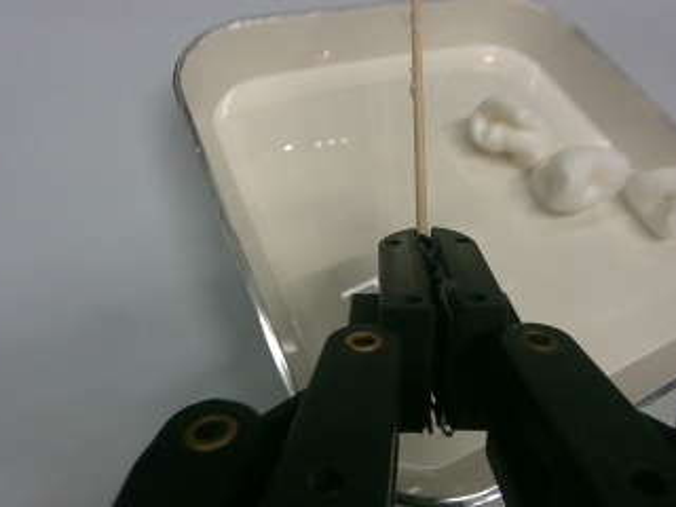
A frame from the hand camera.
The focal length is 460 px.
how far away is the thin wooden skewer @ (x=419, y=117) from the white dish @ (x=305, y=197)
Roughly 5.2 centimeters.

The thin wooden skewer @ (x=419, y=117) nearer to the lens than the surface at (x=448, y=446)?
No

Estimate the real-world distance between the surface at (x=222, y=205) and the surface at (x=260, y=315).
3.0 centimeters

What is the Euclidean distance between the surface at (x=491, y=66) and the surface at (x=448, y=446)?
That's roughly 14.9 centimeters.

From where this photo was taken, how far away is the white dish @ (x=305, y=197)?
Somewhere near 14.0 centimeters.

